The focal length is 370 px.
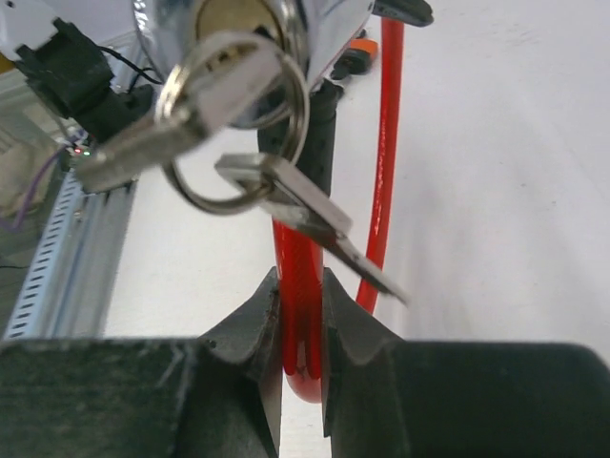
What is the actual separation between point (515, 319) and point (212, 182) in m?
0.319

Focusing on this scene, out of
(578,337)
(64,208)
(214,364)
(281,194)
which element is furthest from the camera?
(64,208)

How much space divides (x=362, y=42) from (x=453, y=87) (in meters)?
0.125

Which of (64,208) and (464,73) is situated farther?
(64,208)

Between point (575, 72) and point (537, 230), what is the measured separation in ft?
0.628

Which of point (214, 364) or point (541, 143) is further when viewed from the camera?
point (541, 143)

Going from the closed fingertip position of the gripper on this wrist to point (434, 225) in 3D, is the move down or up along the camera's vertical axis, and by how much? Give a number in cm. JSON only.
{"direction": "up", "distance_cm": 2.3}

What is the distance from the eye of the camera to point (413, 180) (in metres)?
0.344

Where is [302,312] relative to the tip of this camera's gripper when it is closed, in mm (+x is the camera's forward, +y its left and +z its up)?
(-39, 0, -6)

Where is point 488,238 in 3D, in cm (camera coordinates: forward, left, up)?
(29.6, -14.6, -0.5)

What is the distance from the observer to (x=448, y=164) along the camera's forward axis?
0.344 metres

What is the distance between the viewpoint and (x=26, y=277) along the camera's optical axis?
42.3cm

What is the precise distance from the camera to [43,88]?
1.320 ft

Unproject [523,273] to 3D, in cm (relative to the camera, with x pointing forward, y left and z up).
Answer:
(27.4, -16.2, -3.1)

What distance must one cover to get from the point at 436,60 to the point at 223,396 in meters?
0.464

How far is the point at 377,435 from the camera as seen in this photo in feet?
0.151

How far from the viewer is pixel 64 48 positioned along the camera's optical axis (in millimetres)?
398

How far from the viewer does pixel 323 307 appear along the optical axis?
10.1cm

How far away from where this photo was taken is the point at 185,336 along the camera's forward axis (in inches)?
12.68

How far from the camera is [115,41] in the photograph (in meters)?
0.697

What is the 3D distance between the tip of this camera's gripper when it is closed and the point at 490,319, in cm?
18.1

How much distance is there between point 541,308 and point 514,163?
0.134 metres

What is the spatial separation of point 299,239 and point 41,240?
0.474 metres

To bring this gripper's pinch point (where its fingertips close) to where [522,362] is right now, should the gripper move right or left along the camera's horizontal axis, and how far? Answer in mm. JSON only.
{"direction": "right", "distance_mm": 21}

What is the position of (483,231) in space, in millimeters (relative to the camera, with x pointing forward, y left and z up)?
(300, -144, 0)

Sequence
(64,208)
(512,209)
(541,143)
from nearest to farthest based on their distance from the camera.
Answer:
(512,209)
(541,143)
(64,208)
